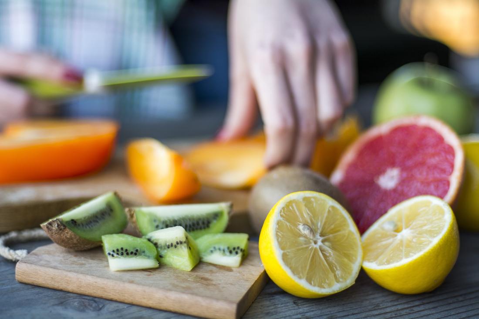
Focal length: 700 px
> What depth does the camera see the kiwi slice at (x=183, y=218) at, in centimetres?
45cm
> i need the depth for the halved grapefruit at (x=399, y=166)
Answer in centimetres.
50cm
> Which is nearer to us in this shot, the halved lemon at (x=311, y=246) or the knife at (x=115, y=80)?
The halved lemon
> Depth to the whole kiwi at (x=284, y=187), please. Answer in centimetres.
45cm
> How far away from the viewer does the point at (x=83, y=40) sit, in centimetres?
84cm
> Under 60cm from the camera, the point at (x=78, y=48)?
No
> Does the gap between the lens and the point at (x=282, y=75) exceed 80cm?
No
